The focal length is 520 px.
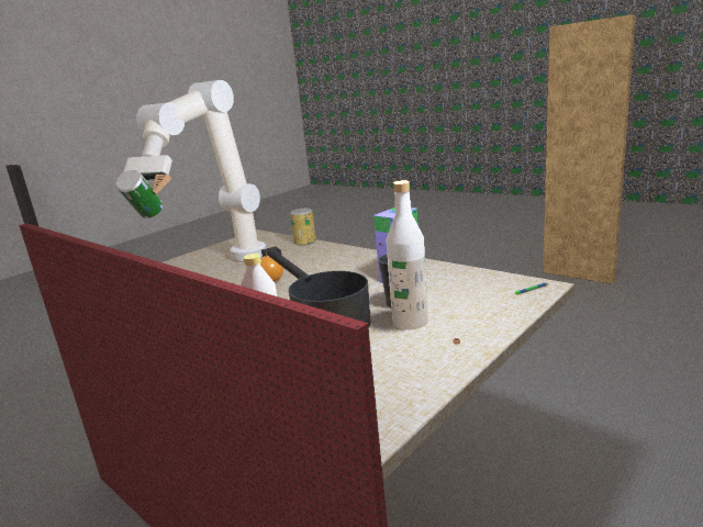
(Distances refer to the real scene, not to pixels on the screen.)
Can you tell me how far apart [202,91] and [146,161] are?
0.845ft

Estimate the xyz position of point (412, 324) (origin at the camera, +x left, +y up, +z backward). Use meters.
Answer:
(-0.126, -0.126, -1.066)

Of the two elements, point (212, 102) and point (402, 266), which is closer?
point (402, 266)

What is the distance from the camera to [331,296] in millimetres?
1189

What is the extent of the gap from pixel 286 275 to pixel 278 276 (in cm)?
7.3

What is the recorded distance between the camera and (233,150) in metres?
1.510

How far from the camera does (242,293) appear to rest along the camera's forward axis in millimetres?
748

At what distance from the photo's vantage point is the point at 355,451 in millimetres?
682

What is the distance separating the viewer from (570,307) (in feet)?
8.096

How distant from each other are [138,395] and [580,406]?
1.407 m

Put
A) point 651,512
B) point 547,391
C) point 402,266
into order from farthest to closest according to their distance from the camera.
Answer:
point 547,391, point 651,512, point 402,266

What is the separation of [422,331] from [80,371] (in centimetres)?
97.7

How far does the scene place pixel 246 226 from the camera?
159.5cm

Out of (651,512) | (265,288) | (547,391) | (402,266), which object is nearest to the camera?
(265,288)

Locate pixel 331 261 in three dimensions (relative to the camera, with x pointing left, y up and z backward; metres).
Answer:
(0.060, 0.005, -1.527)

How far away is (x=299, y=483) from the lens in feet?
2.653

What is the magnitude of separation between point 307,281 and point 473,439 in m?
0.876

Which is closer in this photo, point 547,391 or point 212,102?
point 212,102

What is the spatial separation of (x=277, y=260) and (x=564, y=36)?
201.6 centimetres

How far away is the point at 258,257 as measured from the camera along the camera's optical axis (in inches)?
37.77

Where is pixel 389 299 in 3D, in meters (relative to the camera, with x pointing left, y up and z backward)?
(-0.086, -0.081, -1.172)

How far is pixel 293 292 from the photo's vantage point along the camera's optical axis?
1.123 metres
